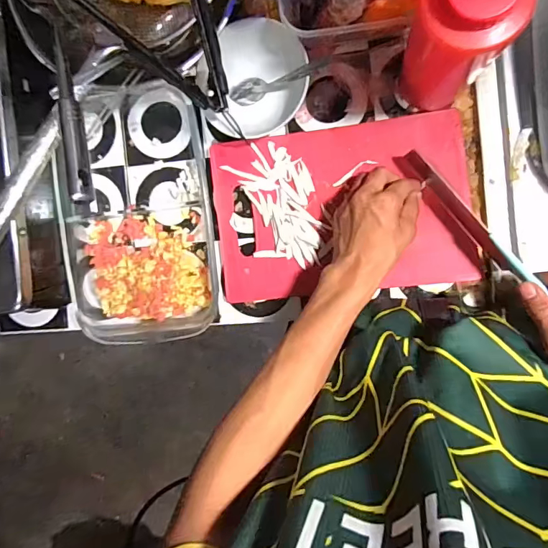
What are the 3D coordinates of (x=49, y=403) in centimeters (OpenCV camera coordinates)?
(-70.9, 39.5, 148.6)

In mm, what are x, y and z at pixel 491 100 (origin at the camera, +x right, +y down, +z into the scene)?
(224, -179, 428)

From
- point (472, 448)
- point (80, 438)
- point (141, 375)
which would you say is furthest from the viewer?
point (80, 438)

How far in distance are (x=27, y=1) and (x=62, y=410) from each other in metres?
1.347

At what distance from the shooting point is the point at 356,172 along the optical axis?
18.75 inches

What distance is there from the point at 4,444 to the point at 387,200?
1.795m

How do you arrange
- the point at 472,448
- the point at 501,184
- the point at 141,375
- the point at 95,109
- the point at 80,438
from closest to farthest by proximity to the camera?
the point at 472,448 < the point at 501,184 < the point at 95,109 < the point at 141,375 < the point at 80,438

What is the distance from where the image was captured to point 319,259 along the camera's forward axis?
499mm

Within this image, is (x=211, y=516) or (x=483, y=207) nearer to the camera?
(x=211, y=516)

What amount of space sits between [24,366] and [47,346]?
8.8cm

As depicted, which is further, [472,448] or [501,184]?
[501,184]

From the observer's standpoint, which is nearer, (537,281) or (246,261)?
(537,281)

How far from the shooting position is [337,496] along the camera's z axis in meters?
0.289

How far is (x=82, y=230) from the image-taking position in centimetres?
54.7

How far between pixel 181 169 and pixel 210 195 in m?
0.046

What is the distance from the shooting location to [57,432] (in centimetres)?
151.1

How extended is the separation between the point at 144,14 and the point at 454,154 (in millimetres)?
369

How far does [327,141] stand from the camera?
1.584 ft

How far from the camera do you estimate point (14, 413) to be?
1.654 metres

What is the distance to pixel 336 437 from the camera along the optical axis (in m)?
0.340

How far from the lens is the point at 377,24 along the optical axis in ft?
1.274

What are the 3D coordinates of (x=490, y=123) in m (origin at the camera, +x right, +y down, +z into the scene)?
(0.225, -0.157, 0.434)
